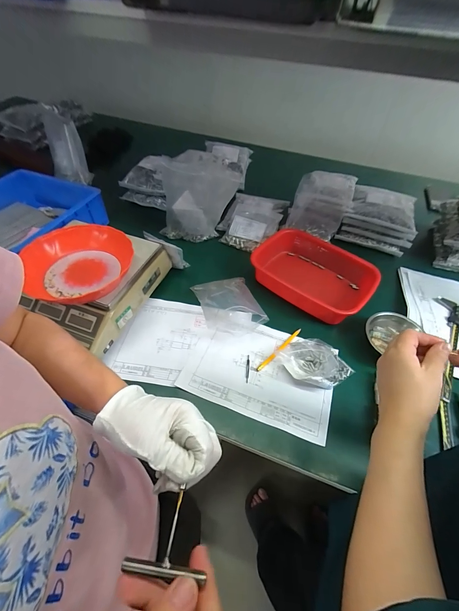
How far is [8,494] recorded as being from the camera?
0.16m

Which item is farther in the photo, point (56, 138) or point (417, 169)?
point (417, 169)

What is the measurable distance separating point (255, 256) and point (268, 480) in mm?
873

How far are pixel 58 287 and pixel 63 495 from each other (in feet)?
1.35

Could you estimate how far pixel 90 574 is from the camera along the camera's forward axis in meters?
0.23

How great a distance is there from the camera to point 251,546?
35.28 inches

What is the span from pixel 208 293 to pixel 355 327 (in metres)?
0.36

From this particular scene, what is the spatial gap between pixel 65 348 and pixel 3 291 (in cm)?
8.3

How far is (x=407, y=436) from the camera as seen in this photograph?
0.25 m

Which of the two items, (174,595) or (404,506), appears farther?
(404,506)

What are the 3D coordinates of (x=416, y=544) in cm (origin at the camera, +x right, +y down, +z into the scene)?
(13.8, 17.7, 19.9)

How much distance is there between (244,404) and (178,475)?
1.038ft

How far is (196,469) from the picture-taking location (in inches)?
8.32

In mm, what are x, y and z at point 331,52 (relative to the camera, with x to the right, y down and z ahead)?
(135, -334, 356)

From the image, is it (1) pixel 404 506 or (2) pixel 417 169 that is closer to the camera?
(1) pixel 404 506

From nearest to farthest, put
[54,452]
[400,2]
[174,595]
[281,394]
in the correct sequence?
1. [174,595]
2. [54,452]
3. [400,2]
4. [281,394]

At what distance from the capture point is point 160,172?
790mm

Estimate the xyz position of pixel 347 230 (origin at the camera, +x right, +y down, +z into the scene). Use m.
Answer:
(0.343, -0.218, 0.784)

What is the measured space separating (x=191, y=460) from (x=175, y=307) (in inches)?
18.26

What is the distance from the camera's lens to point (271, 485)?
3.361 feet

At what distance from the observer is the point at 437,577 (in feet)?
0.61

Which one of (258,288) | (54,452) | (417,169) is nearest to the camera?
(54,452)

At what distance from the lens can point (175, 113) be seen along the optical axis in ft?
3.55
